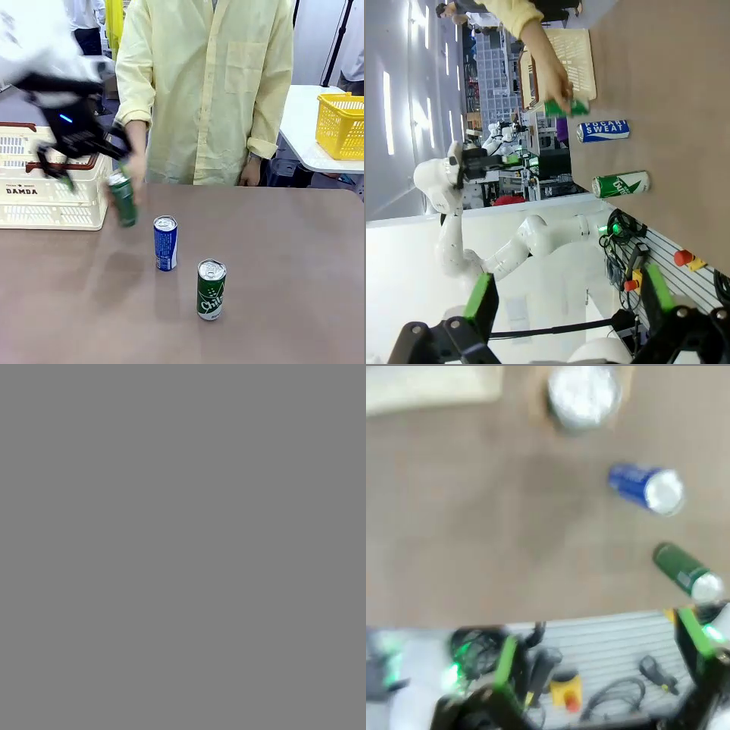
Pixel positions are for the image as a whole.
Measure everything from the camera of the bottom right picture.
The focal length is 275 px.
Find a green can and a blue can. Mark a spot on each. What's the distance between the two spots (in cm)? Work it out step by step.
Green can: at (688, 573), depth ≈ 38.2 cm
Blue can: at (646, 489), depth ≈ 28.9 cm
Offset in the image plane ≈ 12.8 cm
Depth offset = 38.2 - 28.9 = 9.3 cm
Distance = sqrt(offset in the image plane^2 + depth offset^2) = sqrt(12.8^2 + 9.3^2) = 15.8 cm
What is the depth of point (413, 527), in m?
0.348
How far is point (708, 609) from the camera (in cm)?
71.6
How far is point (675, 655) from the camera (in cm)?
77.9
